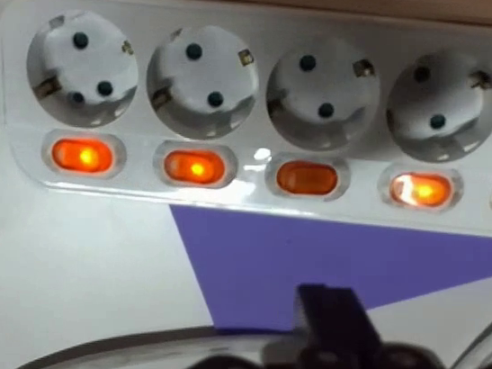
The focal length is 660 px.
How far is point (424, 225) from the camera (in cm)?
24.9
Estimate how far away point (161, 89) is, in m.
0.24
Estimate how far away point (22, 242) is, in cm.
30.2
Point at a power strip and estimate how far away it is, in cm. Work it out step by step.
Position in the image: (477, 130)
Edges: (382, 224), (404, 21)
Apparent size = sqrt((404 - 382)^2 + (224 - 21)^2) = 204 px
Physical size ≈ 7.2 cm
Distance from the camera = focal length * physical size / apparent size = 660 * 7.2 / 204 = 23.3 cm
